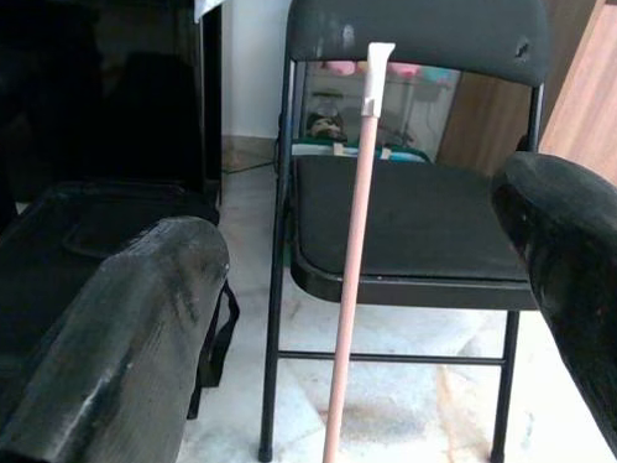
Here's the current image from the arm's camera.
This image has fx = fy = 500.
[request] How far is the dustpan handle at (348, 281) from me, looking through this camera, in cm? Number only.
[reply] 58.3
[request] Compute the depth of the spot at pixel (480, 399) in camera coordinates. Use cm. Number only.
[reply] 95.9
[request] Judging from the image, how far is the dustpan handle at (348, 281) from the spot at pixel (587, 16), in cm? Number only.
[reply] 72.0
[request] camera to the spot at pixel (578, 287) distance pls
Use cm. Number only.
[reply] 7.4
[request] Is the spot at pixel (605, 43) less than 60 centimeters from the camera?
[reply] No
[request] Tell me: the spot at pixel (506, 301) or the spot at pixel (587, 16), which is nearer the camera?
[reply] spot at pixel (506, 301)
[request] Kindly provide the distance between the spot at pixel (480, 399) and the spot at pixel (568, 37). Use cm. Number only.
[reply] 71.8
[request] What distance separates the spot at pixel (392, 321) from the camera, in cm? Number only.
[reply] 110.0
